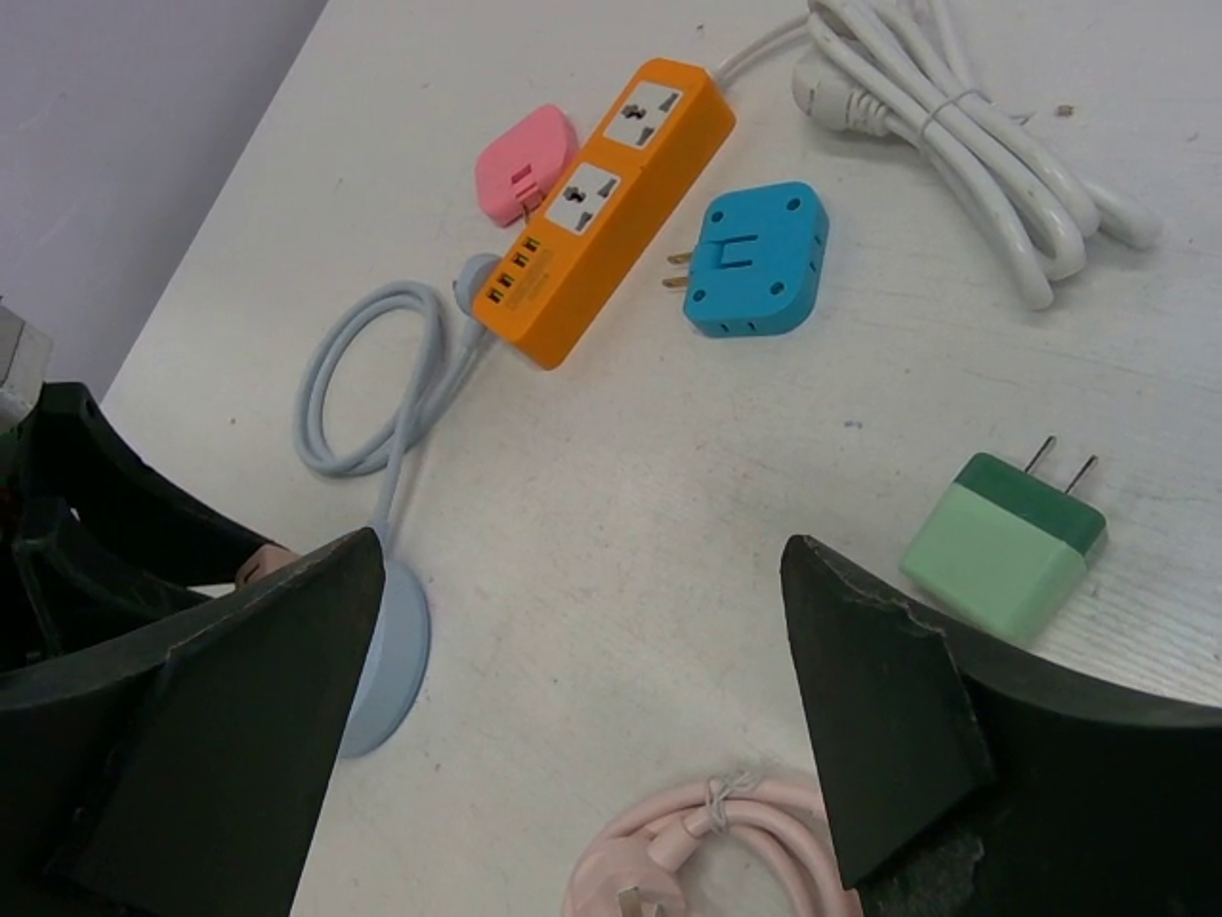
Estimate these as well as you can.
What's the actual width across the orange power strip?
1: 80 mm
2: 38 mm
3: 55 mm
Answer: 3
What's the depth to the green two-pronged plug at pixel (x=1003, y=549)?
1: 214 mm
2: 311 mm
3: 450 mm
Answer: 1
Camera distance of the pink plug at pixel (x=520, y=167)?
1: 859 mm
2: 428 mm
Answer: 2
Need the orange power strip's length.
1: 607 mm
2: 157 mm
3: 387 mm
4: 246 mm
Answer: 2
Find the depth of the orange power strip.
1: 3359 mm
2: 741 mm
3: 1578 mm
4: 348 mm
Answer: 4
